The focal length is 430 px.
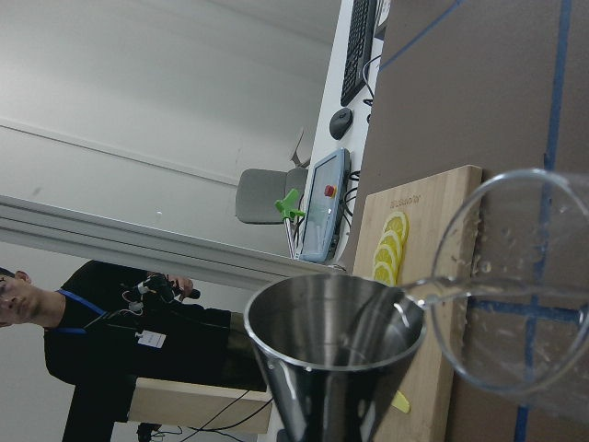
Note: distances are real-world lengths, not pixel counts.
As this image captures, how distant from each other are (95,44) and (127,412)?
83.96 inches

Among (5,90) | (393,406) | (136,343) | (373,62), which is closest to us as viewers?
(393,406)

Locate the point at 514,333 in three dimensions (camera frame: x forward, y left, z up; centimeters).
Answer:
(35.8, -18.4, -9.2)

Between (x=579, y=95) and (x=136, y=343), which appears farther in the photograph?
(x=136, y=343)

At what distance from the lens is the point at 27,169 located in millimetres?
2308

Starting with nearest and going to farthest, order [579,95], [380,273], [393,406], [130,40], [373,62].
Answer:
[579,95] → [393,406] → [380,273] → [373,62] → [130,40]

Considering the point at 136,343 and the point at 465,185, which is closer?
the point at 465,185

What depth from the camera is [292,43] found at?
2.545 m

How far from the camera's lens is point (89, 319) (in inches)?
59.05

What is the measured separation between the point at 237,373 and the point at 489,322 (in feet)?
4.522

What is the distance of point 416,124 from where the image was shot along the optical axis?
0.599 m

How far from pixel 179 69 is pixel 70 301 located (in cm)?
161.9

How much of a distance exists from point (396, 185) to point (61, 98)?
7.807 ft

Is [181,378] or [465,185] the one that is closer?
[465,185]

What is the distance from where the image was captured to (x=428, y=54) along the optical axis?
611 millimetres

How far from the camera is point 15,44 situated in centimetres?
234.7

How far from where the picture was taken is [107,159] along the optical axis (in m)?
2.428

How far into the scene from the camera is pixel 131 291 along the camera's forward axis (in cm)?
122.7

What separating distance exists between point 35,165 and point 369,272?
232.9 cm

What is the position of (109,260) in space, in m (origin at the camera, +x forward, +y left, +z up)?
(0.603, 0.262, -0.052)

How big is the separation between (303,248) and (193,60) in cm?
186.6

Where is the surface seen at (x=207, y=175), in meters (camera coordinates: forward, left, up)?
(2.573, 0.524, 0.289)

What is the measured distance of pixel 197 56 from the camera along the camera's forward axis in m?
2.623
